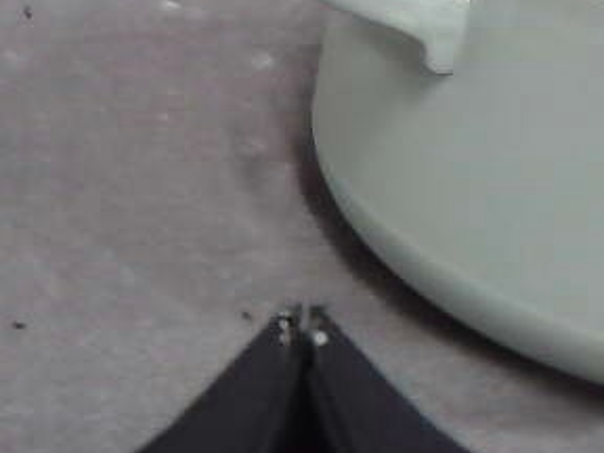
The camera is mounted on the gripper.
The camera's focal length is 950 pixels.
**Question:** Depth comparison between the spot at x=173, y=168 and the spot at x=514, y=309: which is farther?
[1] the spot at x=514, y=309 [2] the spot at x=173, y=168
**Answer:** 2

**Question:** Are the camera and the spot at x=441, y=303 more than 10 centimetres apart?
[1] Yes [2] No
**Answer:** 1

**Question:** Tell me the distance from the camera to the spot at x=143, y=321.
[1] 31.6 centimetres [2] 7.1 centimetres [3] 19.2 centimetres [4] 11.7 centimetres
**Answer:** 1

**Question:** checking depth order, the spot at x=15, y=261 or the spot at x=28, y=26 nearer the camera?
[1] the spot at x=15, y=261 [2] the spot at x=28, y=26
**Answer:** 1

**Question:** Distance of the spot at x=28, y=26 relative to the spot at x=441, y=303?
[1] 28.9 centimetres [2] 54.8 centimetres
**Answer:** 1

**Question:** Estimate depth: the spot at x=191, y=451.
[1] 9.2 centimetres [2] 16.0 centimetres
**Answer:** 1

